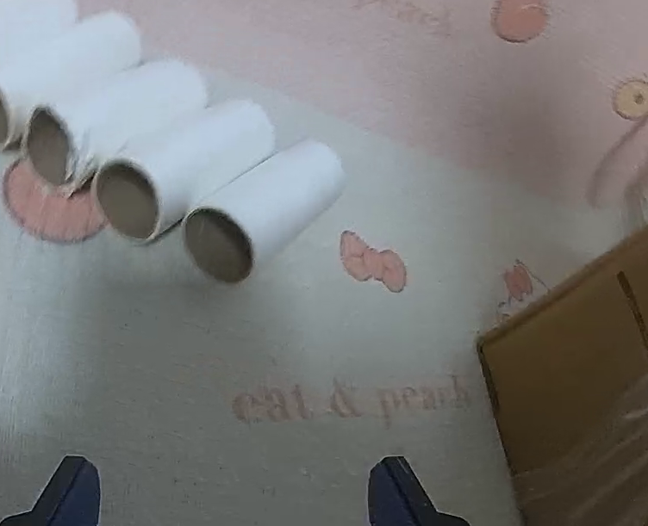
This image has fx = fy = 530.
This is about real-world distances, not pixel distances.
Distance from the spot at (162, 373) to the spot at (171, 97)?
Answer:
About 14.4 centimetres.
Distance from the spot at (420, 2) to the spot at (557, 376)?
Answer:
About 33.6 centimetres.
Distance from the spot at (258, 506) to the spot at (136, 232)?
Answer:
About 13.7 centimetres.
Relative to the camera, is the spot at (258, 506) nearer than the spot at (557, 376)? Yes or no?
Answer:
yes
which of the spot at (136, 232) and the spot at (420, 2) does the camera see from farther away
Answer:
The spot at (420, 2), by depth.
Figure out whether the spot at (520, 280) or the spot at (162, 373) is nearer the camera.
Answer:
The spot at (162, 373), it seems.
